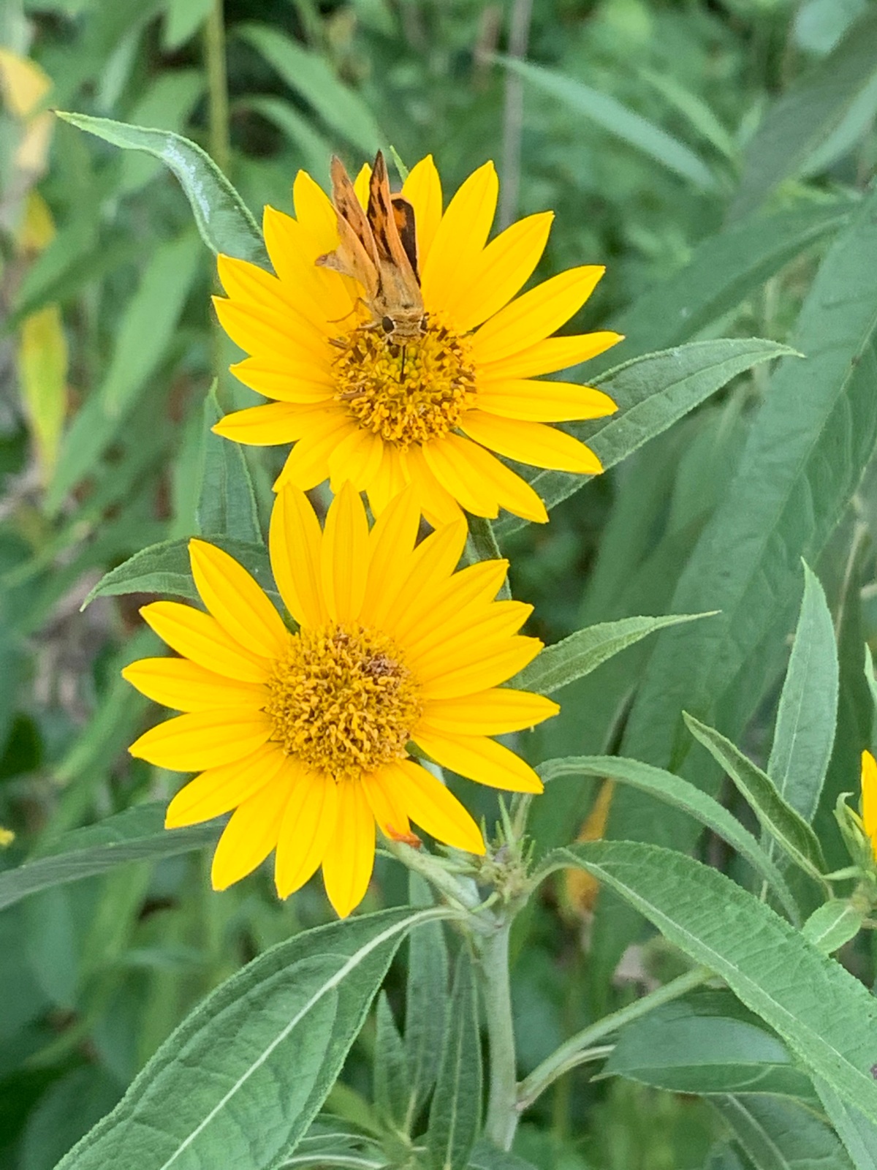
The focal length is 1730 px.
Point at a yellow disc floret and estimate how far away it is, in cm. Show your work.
Location: (343, 700)
Endpoints: (301, 629), (380, 765)
Size in the image = sqrt((380 - 301)**2 + (765 - 629)**2) = 157 px
Actual size ~ 2.0 cm
Depth = focal length * actual size / size in the image = 1730 * 2.0 / 157 = 22.0 cm
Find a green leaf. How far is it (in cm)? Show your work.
Location: (652, 403)
Endpoints: (496, 526), (756, 337)
Size in the image = sqrt((756 - 496)**2 + (526 - 337)**2) = 321 px
Actual size ~ 3.9 cm
Depth = focal length * actual size / size in the image = 1730 * 3.9 / 321 = 21.0 cm
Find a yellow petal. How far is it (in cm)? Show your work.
Location: (459, 237)
Endpoints: (427, 310), (491, 163)
Size in the image = sqrt((491 - 427)**2 + (310 - 163)**2) = 160 px
Actual size ~ 2.1 cm
Depth = focal length * actual size / size in the image = 1730 * 2.1 / 160 = 22.7 cm
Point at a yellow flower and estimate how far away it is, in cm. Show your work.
Location: (337, 692)
Endpoints: (169, 825), (506, 561)
Size in the image = sqrt((506 - 169)**2 + (825 - 561)**2) = 428 px
Actual size ~ 5.2 cm
Depth = focal length * actual size / size in the image = 1730 * 5.2 / 428 = 21.0 cm
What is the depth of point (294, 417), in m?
0.216
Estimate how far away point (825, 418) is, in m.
0.246
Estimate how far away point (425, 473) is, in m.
0.215
